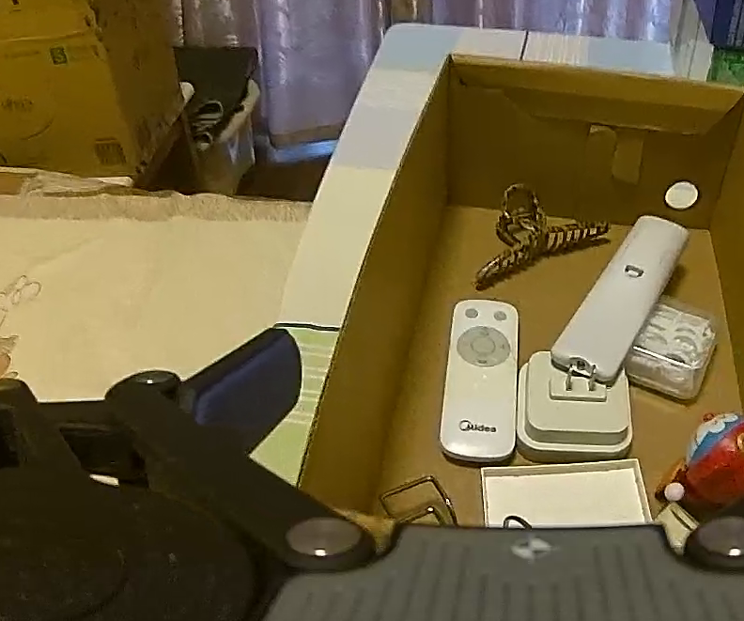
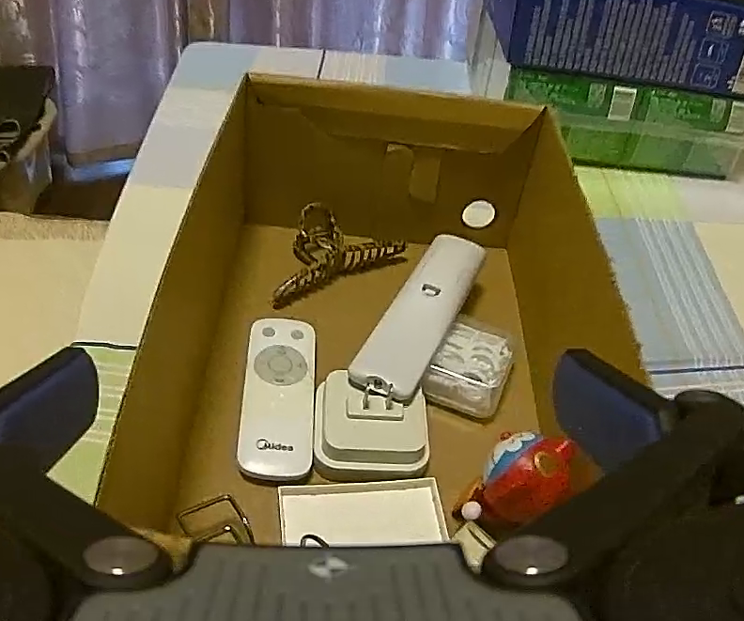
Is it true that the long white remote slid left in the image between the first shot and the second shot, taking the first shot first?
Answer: yes
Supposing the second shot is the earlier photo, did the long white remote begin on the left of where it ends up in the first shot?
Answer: yes
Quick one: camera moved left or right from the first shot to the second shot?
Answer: right
